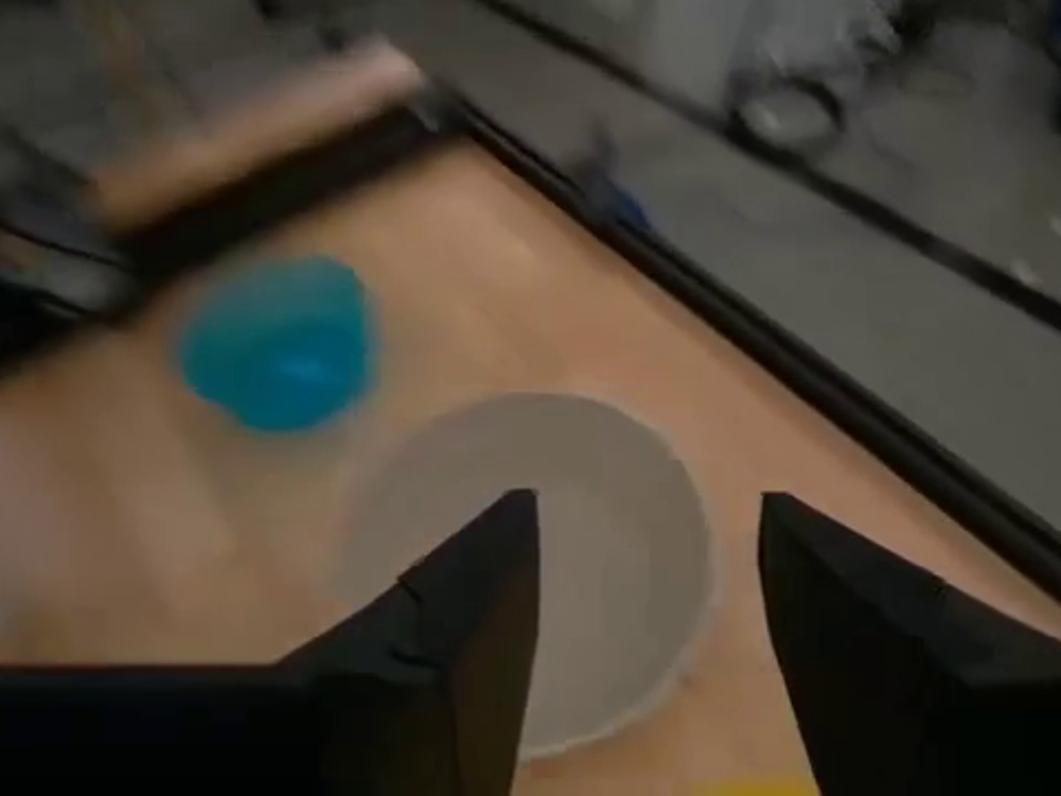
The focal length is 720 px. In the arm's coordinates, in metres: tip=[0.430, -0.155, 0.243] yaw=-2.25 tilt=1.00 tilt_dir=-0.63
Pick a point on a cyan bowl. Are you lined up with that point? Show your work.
Cyan bowl: at (281, 348)
Going straight down, the gripper lands at: (642, 790)
Error right in the image: about -0.202 m
Error up in the image: about 0.230 m
Image right, in the arm's axes = (cos(yaw), sin(yaw)) = (cos(-2.25), sin(-2.25)) = (-0.628, -0.778)
Image up, in the arm's axes = (-sin(yaw), cos(yaw)) = (0.778, -0.628)
Move = error right * image right + error up * image up = -0.202 * (-0.628, -0.778) + 0.230 * (0.778, -0.628) = (0.306, 0.013) m
Target = tip + move = (0.430, -0.155) + (0.306, 0.013) = (0.736, -0.142) m
Length of the move = sqrt(0.306^2 + 0.013^2) = 0.306 m
Lined up (within 0.02 m)? 0.306 >= 0.02, so no
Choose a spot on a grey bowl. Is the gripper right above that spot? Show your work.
Grey bowl: at (622, 549)
Going straight down, the gripper lands at: (642, 790)
Error right in the image: about -0.004 m
Error up in the image: about 0.109 m
Image right, in the arm's axes = (cos(yaw), sin(yaw)) = (cos(-2.25), sin(-2.25)) = (-0.628, -0.778)
Image up, in the arm's axes = (-sin(yaw), cos(yaw)) = (0.778, -0.628)
Move = error right * image right + error up * image up = -0.004 * (-0.628, -0.778) + 0.109 * (0.778, -0.628) = (0.087, -0.065) m
Target = tip + move = (0.430, -0.155) + (0.087, -0.065) = (0.517, -0.220) m
Length of the move = sqrt(0.087^2 + (-0.065)^2) = 0.109 m
Lined up (within 0.02 m)? 0.109 >= 0.02, so no
